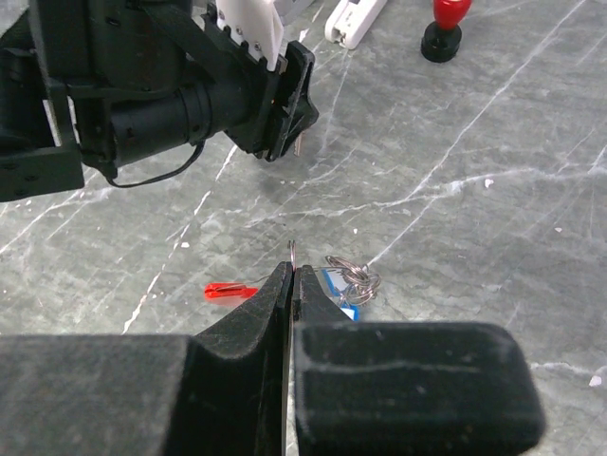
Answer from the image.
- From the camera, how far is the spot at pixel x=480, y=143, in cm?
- 38.2 cm
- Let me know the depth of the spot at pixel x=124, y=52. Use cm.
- 17.6 cm
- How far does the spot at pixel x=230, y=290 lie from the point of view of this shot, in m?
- 0.369 m
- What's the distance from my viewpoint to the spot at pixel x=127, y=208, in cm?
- 41.1 cm
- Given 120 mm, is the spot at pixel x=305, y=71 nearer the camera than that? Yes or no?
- no
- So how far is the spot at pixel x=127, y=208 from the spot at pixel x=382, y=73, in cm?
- 32.2 cm
